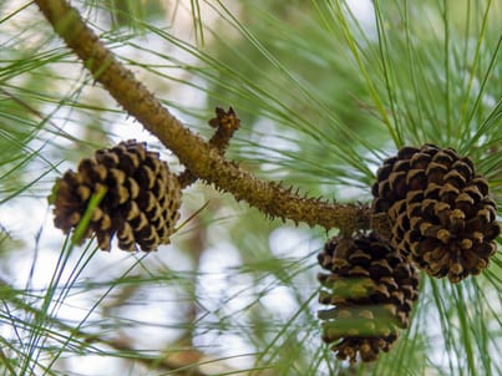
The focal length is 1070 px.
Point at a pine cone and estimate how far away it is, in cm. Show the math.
Position in the image: (437, 211)
Edge pixels: (397, 153), (481, 270)
Size in pixels = sqrt((481 - 397)**2 + (270 - 153)**2) = 144 px
Real size ~ 7.0 cm
Distance = focal length * real size / size in pixels = 1070 * 7.0 / 144 = 52.0 cm
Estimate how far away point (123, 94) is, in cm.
47.7
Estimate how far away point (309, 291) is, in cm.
64.9
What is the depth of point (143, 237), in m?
0.490
